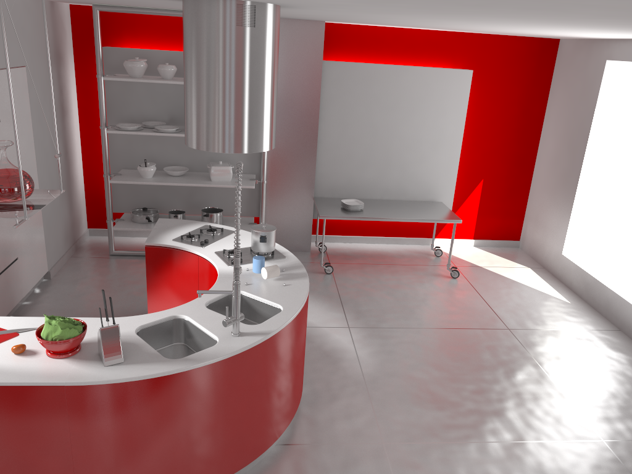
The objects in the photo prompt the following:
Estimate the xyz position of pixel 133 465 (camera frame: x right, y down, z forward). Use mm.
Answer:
(-898, 1119, 2686)

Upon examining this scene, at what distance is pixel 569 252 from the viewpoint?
622cm

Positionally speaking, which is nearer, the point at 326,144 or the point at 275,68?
the point at 275,68

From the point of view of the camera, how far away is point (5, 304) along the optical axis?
14.8ft

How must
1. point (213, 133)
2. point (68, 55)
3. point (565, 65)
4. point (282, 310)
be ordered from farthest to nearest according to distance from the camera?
point (565, 65)
point (68, 55)
point (213, 133)
point (282, 310)

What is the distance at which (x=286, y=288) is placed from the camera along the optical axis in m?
3.53

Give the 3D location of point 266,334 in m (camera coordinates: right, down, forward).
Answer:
(-0.27, 0.53, 2.97)

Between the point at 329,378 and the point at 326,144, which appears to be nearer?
the point at 329,378

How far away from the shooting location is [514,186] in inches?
274

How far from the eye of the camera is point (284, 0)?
311cm

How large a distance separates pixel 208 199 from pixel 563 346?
158 inches

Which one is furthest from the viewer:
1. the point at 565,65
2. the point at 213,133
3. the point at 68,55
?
the point at 565,65

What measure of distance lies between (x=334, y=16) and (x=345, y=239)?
2.98m

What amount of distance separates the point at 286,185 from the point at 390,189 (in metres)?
1.25

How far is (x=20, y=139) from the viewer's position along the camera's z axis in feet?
15.4

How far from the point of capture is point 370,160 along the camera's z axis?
636cm

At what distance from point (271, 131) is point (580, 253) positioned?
13.8 feet

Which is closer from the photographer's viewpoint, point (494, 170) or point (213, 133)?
point (213, 133)

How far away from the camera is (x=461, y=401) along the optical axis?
3.98 meters

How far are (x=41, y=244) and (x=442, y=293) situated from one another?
4.01 m

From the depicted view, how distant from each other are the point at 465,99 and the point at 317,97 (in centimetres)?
169

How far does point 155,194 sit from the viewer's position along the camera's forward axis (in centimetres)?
626

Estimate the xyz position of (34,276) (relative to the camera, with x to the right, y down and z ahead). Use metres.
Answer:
(-2.61, 0.37, 5.09)
